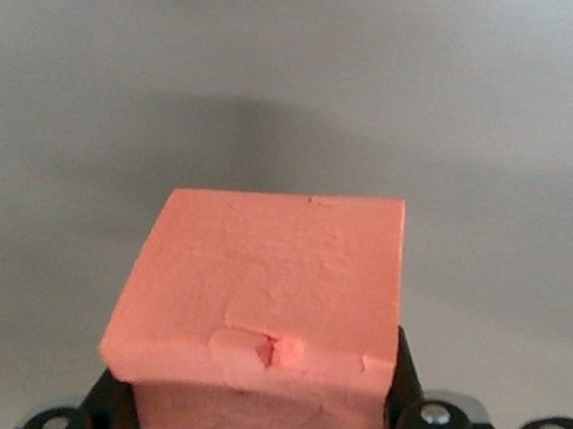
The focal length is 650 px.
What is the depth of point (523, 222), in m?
0.280
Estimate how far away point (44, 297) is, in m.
0.326
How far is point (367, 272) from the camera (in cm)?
13.5
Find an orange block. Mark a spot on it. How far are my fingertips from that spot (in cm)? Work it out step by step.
Where the fingertips would meet: at (266, 356), depth ≈ 16.4 cm
Orange block: at (250, 334), depth ≈ 12.2 cm
Ahead = object depth - fingertip depth = 12.2 - 16.4 = -4.2 cm
Right of the fingertips ≈ 0.0 cm
Down from the fingertips ≈ -1.9 cm
Total distance = sqrt(ahead^2 + right^2 + down^2) = sqrt((-4.2)^2 + 0.0^2 + (-1.9)^2) = 4.6 cm
